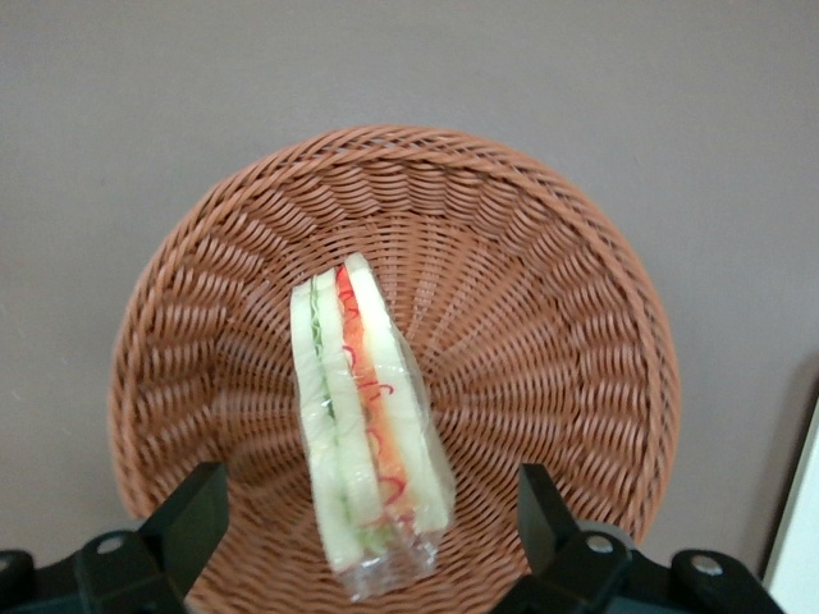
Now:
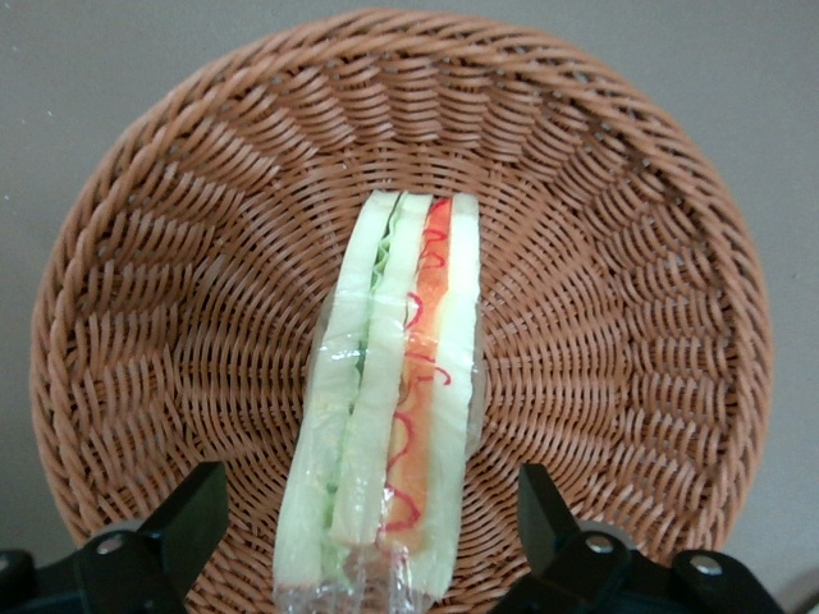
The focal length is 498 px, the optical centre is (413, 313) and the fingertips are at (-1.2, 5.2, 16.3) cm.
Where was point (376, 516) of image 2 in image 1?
[377, 499]
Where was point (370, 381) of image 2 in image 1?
[341, 418]
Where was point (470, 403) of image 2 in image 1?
[413, 397]
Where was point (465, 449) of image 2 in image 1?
[421, 429]
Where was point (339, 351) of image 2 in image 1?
[313, 410]
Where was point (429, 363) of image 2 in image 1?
[374, 385]
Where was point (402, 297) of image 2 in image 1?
[339, 352]
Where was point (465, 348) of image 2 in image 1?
[394, 362]
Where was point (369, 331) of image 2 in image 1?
[327, 386]
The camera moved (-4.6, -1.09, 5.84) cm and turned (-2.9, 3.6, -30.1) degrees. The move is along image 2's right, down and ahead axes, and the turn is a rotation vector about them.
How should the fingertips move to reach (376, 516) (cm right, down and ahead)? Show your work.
Match in image 1: (377, 499)
Lens distortion: small
With the camera's turn undone = (377, 499) rotated by (2.9, -3.6, 30.1) degrees = (266, 423)
Shift in x = 266 - 376 = -110 px
Pixels from centre = 266 - 413 = -147 px
Depth = (focal length × move right - pixels from centre × move ahead) / shift = (498 × (-4.6) - (-147) × 5.84) / (-110) = (-2290.8 - (-858.48)) / (-110) = -1432.32 / (-110) = 13.0 cm
Right of the camera = (x - centre x) × depth / focal length = (376 - 413) × 13.0 / 498 = -1.0 cm
Down from the camera = (y - centre y) × depth / focal length = (516 - 313) × 13.0 / 498 = 5.3 cm
From the fingertips = (right, down, depth) - fingertips = (-1.0, 5.3, 13.0) - (-1.2, 5.2, 16.3) = (0.2, 0.1, -3.3) cm
Between the fingers? maybe
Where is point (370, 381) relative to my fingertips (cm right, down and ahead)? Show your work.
Match in image 1: (341, 418)
Lens distortion: small
With the camera's turn undone = (341, 418) rotated by (2.9, -3.6, 30.1) degrees = (274, 336)
Shift in x = 274 - 370 = -96 px
Pixels from centre = 274 - 413 = -139 px
Depth = (focal length × move right - pixels from centre × move ahead) / shift = (498 × (-4.6) - (-139) × 5.84) / (-96) = (-2290.8 - (-811.76)) / (-96) = -1479.04 / (-96) = 15.4 cm
Right of the camera = (x - centre x) × depth / focal length = (370 - 413) × 15.4 / 498 = -1.3 cm
Down from the camera = (y - centre y) × depth / focal length = (381 - 313) × 15.4 / 498 = 2.1 cm
From the fingertips = (right, down, depth) - fingertips = (-1.3, 2.1, 15.4) - (-1.2, 5.2, 16.3) = (-0.1, -3.1, -0.9) cm
Between the fingers? no
